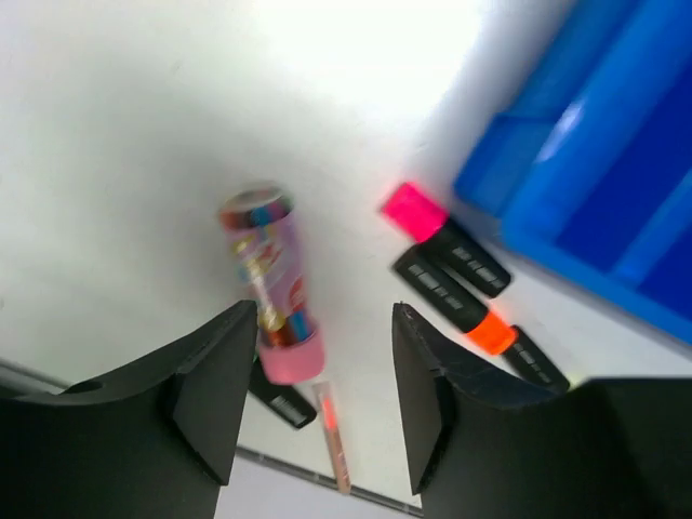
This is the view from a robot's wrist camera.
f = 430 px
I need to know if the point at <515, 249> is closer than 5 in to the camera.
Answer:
no
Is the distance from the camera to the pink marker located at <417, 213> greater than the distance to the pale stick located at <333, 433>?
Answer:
no
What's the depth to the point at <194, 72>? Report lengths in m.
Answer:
0.23
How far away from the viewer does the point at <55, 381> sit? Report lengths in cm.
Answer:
31
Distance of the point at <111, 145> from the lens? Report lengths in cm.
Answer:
24
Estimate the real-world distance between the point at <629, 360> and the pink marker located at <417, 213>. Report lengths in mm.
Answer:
234
